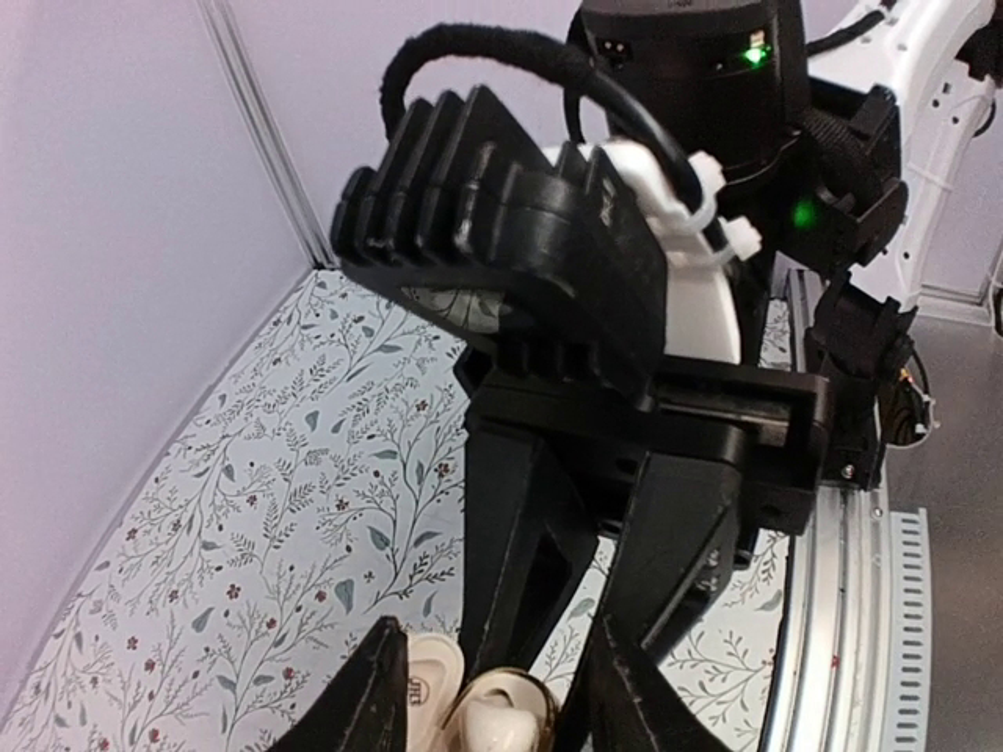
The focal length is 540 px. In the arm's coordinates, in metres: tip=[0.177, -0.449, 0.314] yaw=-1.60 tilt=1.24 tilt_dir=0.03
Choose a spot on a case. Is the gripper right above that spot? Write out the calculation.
Case: at (502, 721)
Spot straight below the gripper: (512, 659)
Gap right in the picture: about -0.001 m
Gap up in the picture: about -0.016 m
Picture right, in the arm's axes = (cos(yaw), sin(yaw)) = (cos(-1.60), sin(-1.60)) = (-0.029, -1.000)
Picture up, in the arm's axes = (-sin(yaw), cos(yaw)) = (1.000, -0.029)
Move = gap right * picture right + gap up * picture up = -0.001 * (-0.029, -1.000) + (-0.016) * (1.000, -0.029) = (-0.016, 0.001) m
New position = tip + move = (0.177, -0.449) + (-0.016, 0.001) = (0.161, -0.448) m
Length of the move = sqrt((-0.016)^2 + 0.001^2) = 0.016 m
Lined up (within 0.02 m)? 0.016 < 0.02, so yes
